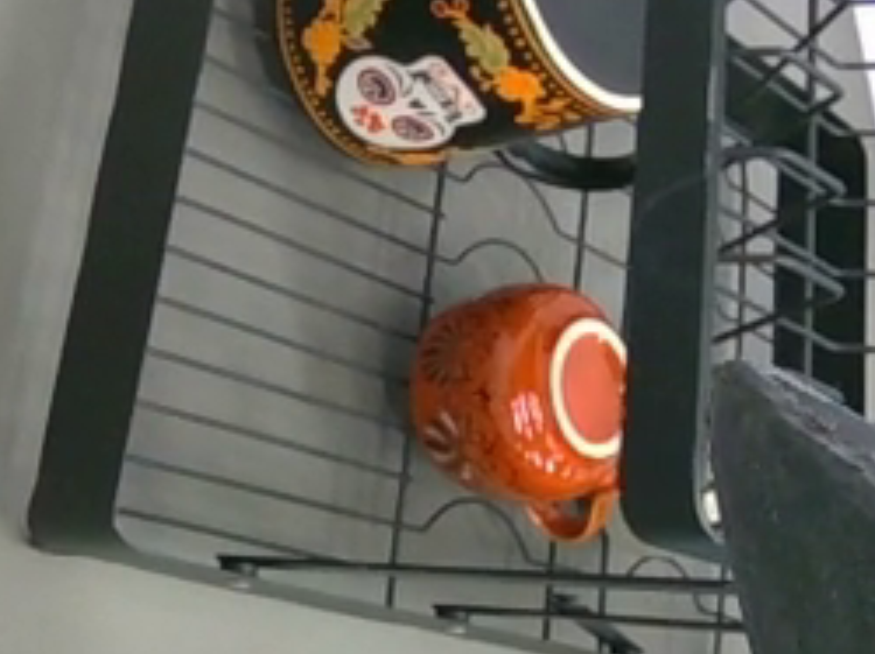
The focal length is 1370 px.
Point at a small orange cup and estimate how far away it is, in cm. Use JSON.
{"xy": [519, 396], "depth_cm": 48.1}
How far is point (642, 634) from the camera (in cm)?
60.8
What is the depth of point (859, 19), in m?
0.910
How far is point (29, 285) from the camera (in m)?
0.443
